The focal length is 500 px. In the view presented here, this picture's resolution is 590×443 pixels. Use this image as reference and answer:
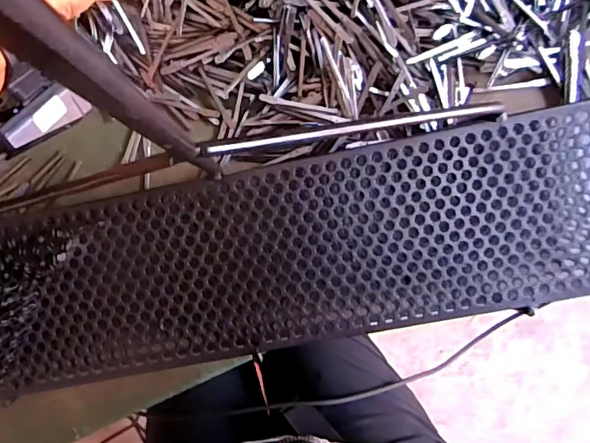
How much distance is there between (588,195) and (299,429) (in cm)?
31.9

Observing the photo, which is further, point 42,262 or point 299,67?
point 299,67

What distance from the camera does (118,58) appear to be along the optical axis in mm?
433

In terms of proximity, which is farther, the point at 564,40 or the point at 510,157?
the point at 564,40

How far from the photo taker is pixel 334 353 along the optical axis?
50.0 centimetres

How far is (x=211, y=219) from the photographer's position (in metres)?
0.384

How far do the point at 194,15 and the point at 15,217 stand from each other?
0.230 metres

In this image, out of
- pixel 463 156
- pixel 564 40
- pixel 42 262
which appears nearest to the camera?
pixel 42 262

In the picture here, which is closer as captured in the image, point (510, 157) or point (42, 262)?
point (42, 262)

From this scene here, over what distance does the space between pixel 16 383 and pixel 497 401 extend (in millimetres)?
1005

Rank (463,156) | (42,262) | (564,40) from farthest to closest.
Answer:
(564,40) > (463,156) > (42,262)

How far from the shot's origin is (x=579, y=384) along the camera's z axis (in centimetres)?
111.1

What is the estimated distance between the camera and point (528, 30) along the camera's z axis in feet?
1.444

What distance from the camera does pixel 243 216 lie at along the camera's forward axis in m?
0.387

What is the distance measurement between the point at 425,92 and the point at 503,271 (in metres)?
0.159

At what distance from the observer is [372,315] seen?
39.4cm

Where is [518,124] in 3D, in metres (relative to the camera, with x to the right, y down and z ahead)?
(0.163, -0.071, 0.397)

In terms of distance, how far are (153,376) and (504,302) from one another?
1.016 ft

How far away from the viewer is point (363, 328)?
39.4 centimetres

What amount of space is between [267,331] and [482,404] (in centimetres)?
86.9

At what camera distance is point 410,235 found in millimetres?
394

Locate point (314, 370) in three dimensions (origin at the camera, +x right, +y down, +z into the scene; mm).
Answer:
(18, 150, 497)

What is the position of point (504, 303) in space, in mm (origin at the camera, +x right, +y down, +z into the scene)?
(158, 64, 401)
